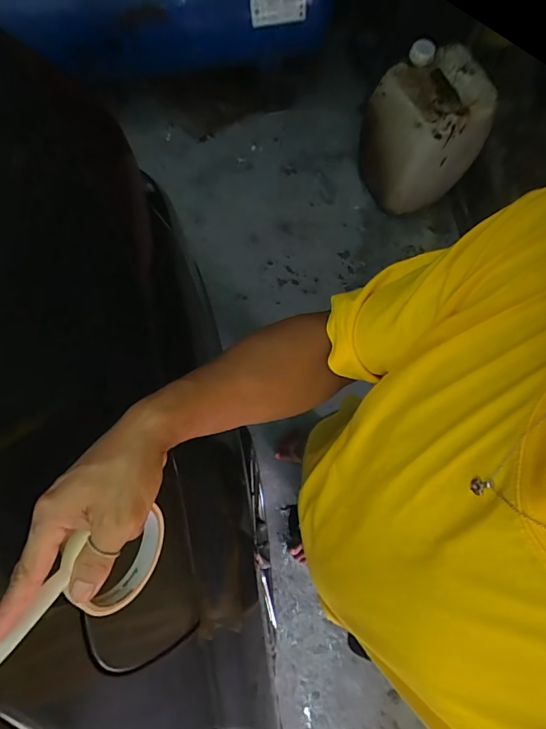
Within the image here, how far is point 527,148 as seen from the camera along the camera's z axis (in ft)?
5.050

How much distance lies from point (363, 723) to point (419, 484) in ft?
4.417

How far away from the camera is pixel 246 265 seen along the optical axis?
1570 mm

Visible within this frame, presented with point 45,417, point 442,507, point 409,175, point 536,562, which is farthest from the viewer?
point 409,175

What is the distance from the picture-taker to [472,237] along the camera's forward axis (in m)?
0.297

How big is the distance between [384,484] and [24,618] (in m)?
0.265

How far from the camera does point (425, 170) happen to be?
53.42 inches

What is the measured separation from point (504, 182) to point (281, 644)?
1750 mm

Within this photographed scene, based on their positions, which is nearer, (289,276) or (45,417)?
(45,417)

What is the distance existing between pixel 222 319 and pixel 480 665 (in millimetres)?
1346

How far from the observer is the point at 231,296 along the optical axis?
154.7 centimetres

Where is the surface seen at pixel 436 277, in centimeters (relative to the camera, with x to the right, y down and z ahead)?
(12.2, -6.5, 31.8)

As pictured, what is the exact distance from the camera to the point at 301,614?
4.217 ft

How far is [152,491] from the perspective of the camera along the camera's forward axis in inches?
12.30

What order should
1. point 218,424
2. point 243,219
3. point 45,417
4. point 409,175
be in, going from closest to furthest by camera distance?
point 218,424
point 45,417
point 409,175
point 243,219

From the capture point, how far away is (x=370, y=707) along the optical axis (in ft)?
4.045

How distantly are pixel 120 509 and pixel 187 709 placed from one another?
1.193 m

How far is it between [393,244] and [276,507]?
41.00 inches

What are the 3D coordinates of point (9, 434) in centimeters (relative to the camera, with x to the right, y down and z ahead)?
(-43.6, 11.5, 70.6)

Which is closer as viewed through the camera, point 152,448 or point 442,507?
point 442,507

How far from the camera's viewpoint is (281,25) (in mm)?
1521

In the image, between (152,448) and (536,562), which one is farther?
(152,448)

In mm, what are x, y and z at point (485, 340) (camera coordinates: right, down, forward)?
(129, -15, 260)
